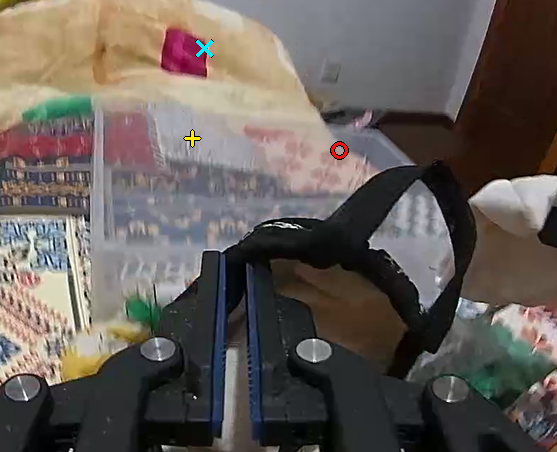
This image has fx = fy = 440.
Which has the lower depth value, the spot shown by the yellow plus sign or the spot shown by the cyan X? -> It's the spot shown by the yellow plus sign.
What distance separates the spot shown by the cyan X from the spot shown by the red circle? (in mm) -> Close to 435 millimetres.
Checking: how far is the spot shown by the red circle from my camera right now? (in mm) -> About 411 millimetres.
